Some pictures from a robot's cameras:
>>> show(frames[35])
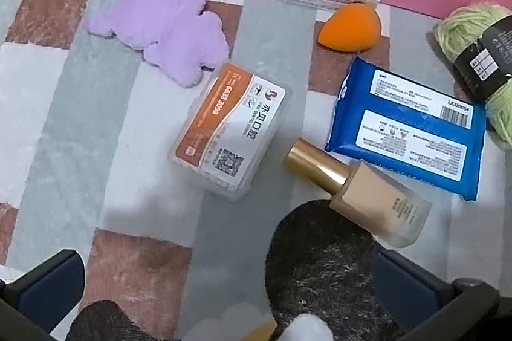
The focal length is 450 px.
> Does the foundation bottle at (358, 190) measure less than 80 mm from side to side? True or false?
True
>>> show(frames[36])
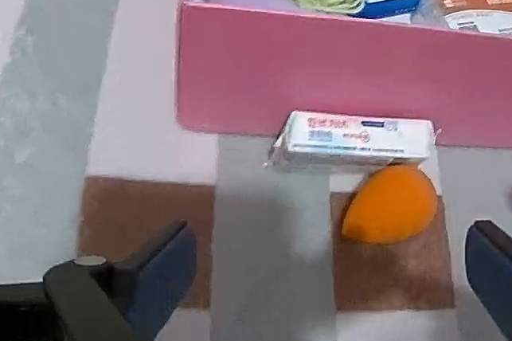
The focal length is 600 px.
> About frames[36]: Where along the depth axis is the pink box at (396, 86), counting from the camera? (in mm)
295 mm
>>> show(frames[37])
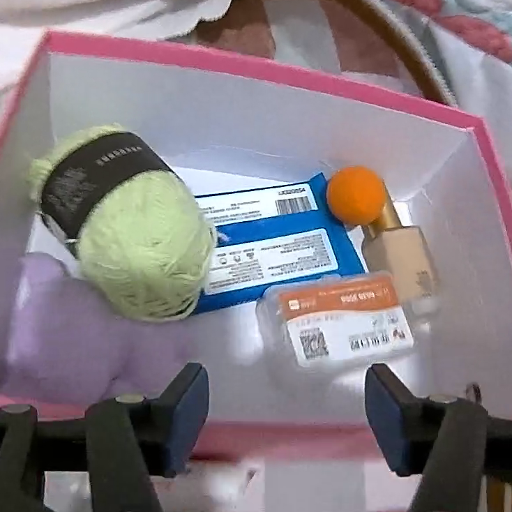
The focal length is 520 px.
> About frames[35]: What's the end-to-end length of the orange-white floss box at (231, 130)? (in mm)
83 mm
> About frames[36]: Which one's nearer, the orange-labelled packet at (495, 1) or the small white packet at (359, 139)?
The small white packet
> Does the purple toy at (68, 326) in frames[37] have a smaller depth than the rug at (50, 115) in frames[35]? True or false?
True
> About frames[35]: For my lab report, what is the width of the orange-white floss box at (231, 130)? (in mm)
54 mm
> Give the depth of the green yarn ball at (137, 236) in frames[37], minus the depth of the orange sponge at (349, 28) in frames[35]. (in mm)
-90 mm
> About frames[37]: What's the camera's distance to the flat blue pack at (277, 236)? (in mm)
336 mm
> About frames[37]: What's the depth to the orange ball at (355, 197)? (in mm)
335 mm
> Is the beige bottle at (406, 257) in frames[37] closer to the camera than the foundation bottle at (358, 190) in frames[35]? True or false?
False
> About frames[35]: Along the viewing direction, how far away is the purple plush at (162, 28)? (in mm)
326 mm
